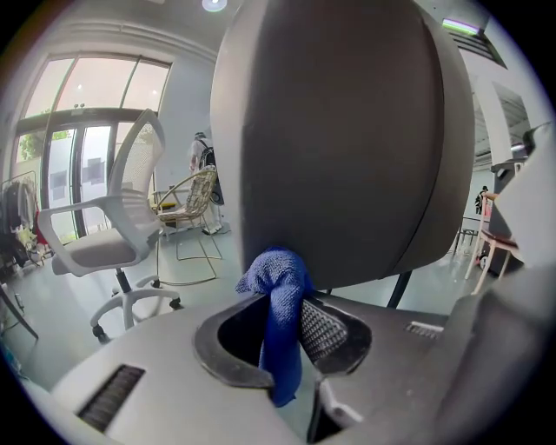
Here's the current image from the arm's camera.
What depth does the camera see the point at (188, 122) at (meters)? In this image, the depth of the point at (188, 122) is roughly 2.446 m.
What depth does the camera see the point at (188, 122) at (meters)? In this image, the depth of the point at (188, 122) is roughly 2.454 m.
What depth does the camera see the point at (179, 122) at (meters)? In this image, the depth of the point at (179, 122) is roughly 2.281 m.
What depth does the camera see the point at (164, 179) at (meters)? In this image, the depth of the point at (164, 179) is roughly 2.403 m.
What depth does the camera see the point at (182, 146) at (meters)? In this image, the depth of the point at (182, 146) is roughly 2.539 m.
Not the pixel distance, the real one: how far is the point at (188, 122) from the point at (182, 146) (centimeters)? Measured in 3D, the distance from the point at (188, 122) to the point at (182, 146) is 65.1 cm.
